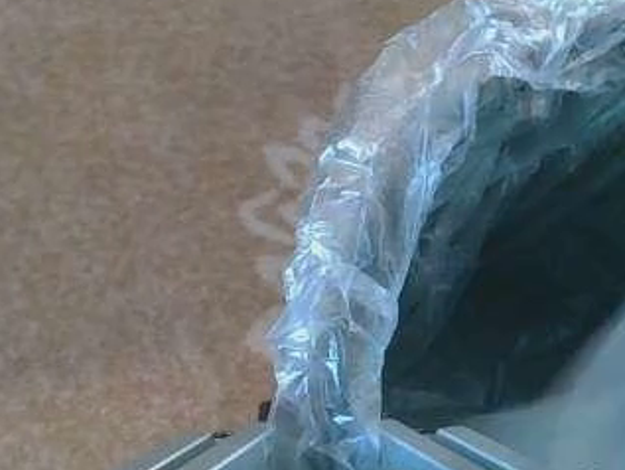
* **the surface at (206, 87) range from camera:** 24.4 in.
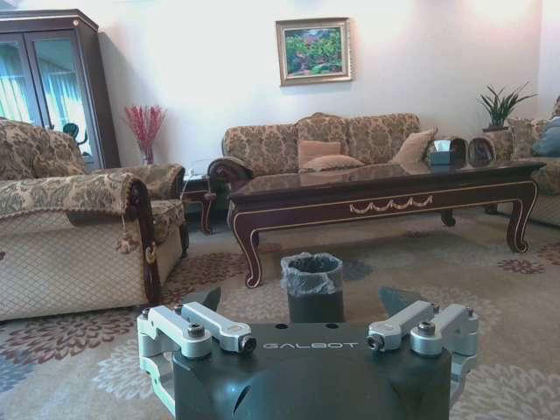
* **the desk near (385, 196) range from camera:** 71.4 in.
